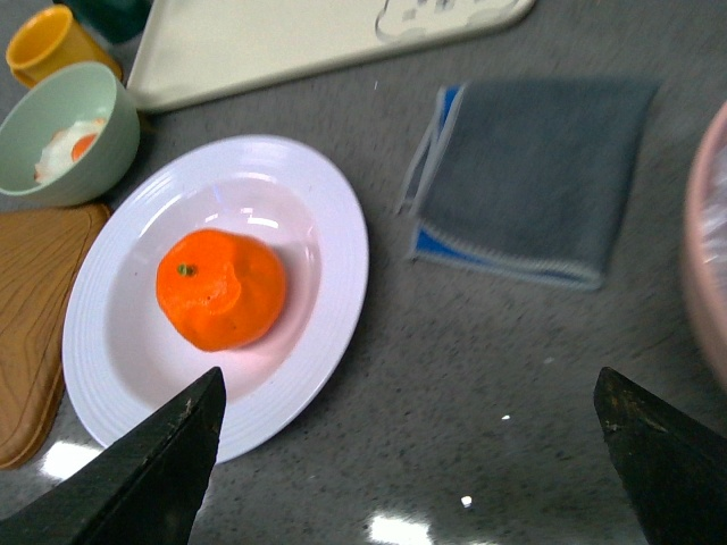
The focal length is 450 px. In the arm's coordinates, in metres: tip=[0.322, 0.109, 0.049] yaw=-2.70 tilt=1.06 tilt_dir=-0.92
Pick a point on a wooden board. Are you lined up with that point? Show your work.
Wooden board: at (43, 243)
Where the gripper would land, going straight down: (478, 461)
Gap right in the image: about -0.344 m
Gap up in the image: about 0.178 m
Image right, in the arm's axes = (cos(yaw), sin(yaw)) = (cos(-2.70), sin(-2.70)) = (-0.904, -0.427)
Image up, in the arm's axes = (-sin(yaw), cos(yaw)) = (0.427, -0.904)
Move = gap right * image right + gap up * image up = -0.344 * (-0.904, -0.427) + 0.178 * (0.427, -0.904) = (0.387, -0.014) m
Goal = tip + move = (0.322, 0.109) + (0.387, -0.014) = (0.709, 0.095) m
Distance to move = sqrt(0.387^2 + (-0.014)^2) = 0.387 m
Lined up (within 0.02 m)? 0.387 >= 0.02, so no
